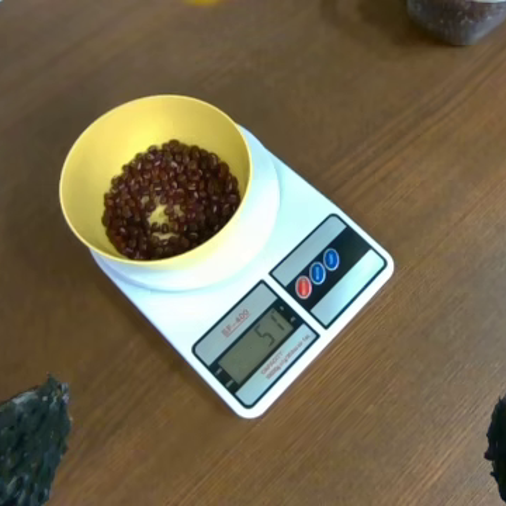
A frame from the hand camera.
Operator: How deep is the scale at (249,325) relative to the fingertips, in the gripper's pointing direction? (Unit: cm) Leave out the unit.
Robot: 18.5
Operator: Where does the scale sit laterally compared with the fingertips? (Unit: cm) Leave out the unit. Count right as positive.
Robot: -2.4
Operator: What move do the gripper fingers need, in their own frame, to reach the yellow bowl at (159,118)? (Unit: cm) Leave out the unit. Use signs: + is right and up and forward.
Robot: [-8.7, 1.8, 25.2]
